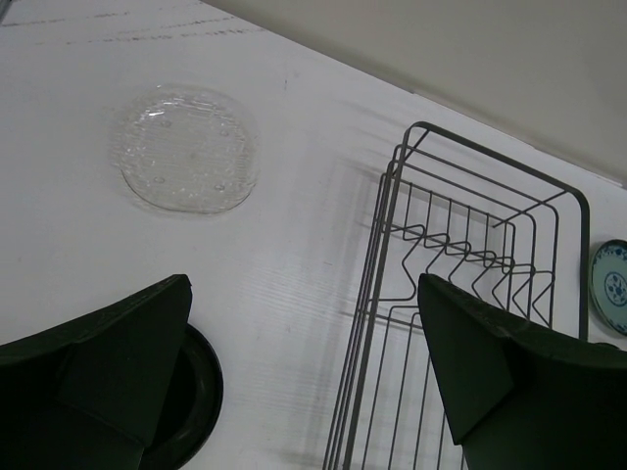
> Using the rack seen at (468, 215) as the baseline, is the black plate seen at (192, 405) farther from the camera or closer to it?
closer
> Which direction on screen, down or up, brings the rack seen at (468, 215) to the black plate seen at (192, 405)?
down
> Which side should the rack seen at (468, 215) be moved toward, right or left in this photo, to come in line with the gripper?
left
> Does the claw lie to the left of the black plate seen at (192, 405) here?
Nope
